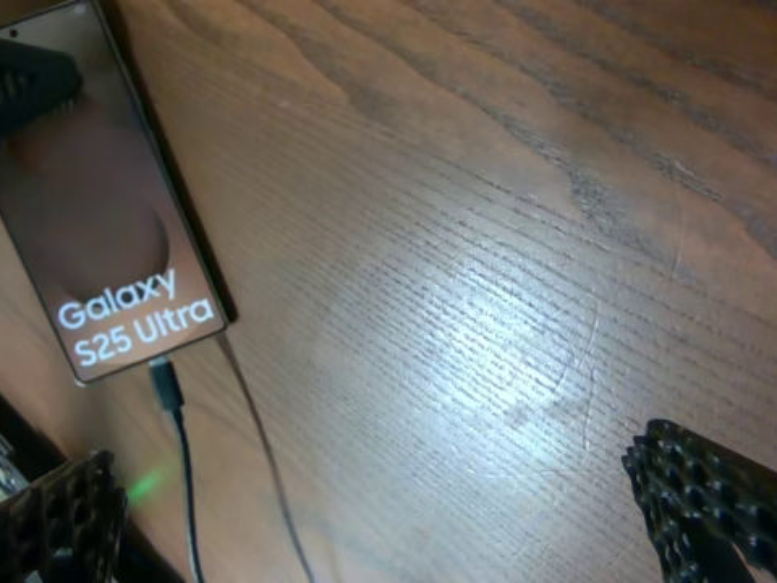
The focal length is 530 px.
L/R offset to the phone from the tips?

126 millimeters to the left

How far forward along the approach axis does the phone sit relative to the gripper's fingertips?

164 millimeters

To point my fingers straight at the phone, up or down in my image?

up

